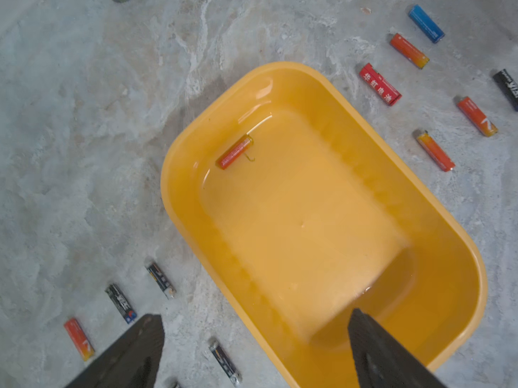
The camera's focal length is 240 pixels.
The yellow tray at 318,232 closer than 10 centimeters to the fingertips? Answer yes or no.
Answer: No.
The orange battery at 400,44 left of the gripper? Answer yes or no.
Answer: No.
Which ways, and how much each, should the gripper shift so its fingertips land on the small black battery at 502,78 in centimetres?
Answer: Right: 24 centimeters, up: 7 centimeters, forward: 20 centimeters.
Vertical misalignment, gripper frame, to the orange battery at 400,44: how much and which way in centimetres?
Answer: Up: 10 centimeters.
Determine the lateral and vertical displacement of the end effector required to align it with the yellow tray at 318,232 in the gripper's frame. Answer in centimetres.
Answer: Right: 6 centimeters, down: 6 centimeters.
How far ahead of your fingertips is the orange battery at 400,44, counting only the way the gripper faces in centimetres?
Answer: 22 centimeters.
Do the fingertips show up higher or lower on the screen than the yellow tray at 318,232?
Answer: Lower.
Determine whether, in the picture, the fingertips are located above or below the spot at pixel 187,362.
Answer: Above.
